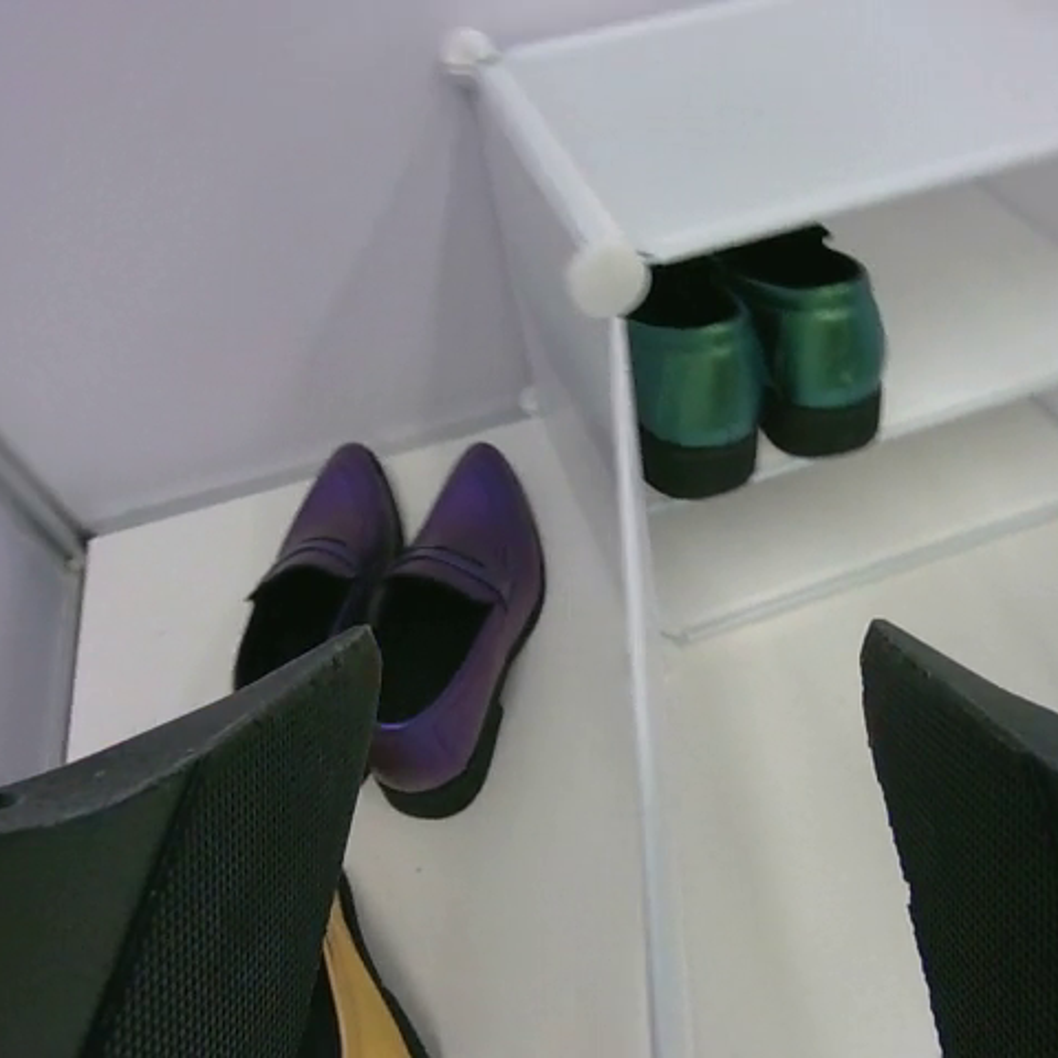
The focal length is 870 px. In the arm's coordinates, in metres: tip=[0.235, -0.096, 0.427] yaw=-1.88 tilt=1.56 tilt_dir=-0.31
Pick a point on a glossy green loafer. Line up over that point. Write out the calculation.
Glossy green loafer: pixel (810, 296)
Where the gripper would land: (681, 1047)
Gap right in the image ≈ 0.092 m
Gap up in the image ≈ 0.321 m
Image right, in the arm's axes = (cos(yaw), sin(yaw)) = (cos(-1.88), sin(-1.88)) = (-0.304, -0.953)
Image up, in the arm's axes = (-sin(yaw), cos(yaw)) = (0.953, -0.304)
Move = gap right · image right + gap up · image up = 0.092 · (-0.304, -0.953) + 0.321 · (0.953, -0.304) = (0.278, -0.185) m
New position = tip + move = (0.235, -0.096) + (0.278, -0.185) = (0.513, -0.281) m
Length of the move = √(0.278² + (-0.185)²) = 0.334 m
Already lined up (within 0.02 m)? 0.334 ≥ 0.02, so no
